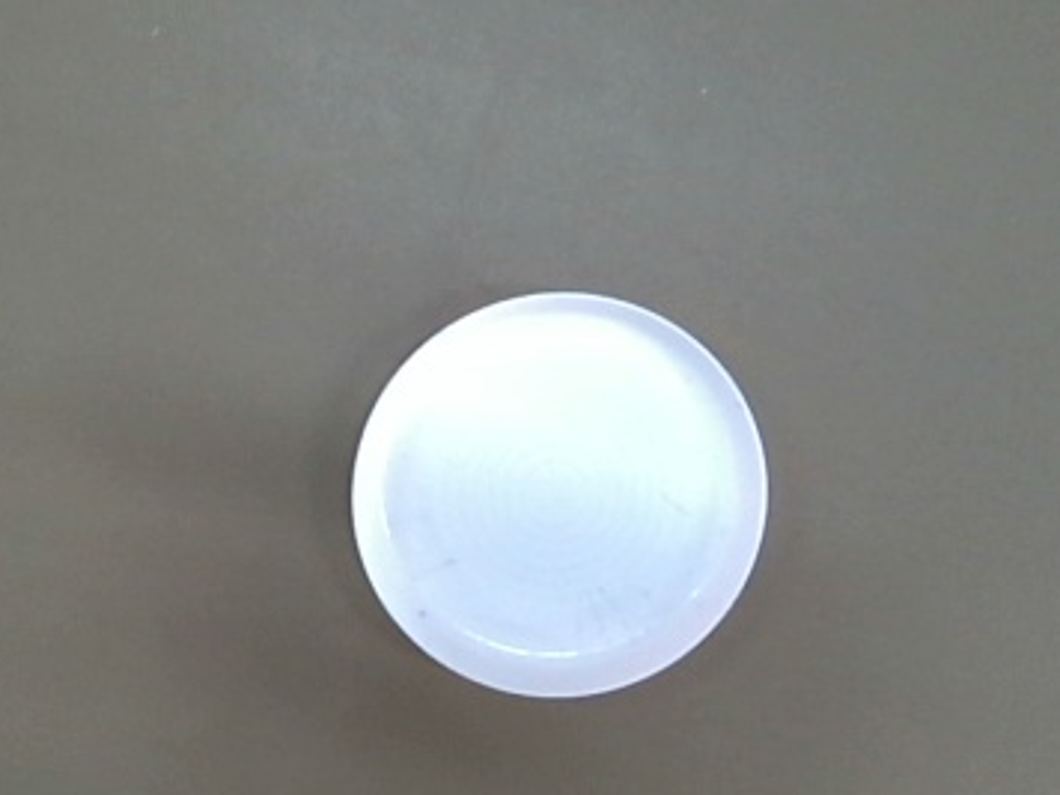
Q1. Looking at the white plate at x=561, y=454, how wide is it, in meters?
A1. Approx. 0.187 m.

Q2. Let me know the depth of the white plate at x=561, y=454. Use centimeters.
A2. Approx. 53.0 cm.

